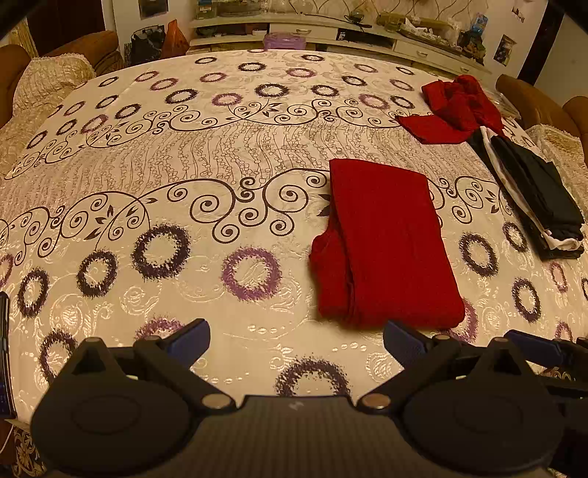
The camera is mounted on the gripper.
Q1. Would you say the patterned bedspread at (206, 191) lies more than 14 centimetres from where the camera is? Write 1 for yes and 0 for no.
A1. 1

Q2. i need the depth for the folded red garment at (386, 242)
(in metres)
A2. Depth: 0.255 metres.

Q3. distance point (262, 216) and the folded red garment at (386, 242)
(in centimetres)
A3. roughly 13.4 centimetres

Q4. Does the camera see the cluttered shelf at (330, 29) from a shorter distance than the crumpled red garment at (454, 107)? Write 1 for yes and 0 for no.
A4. 0

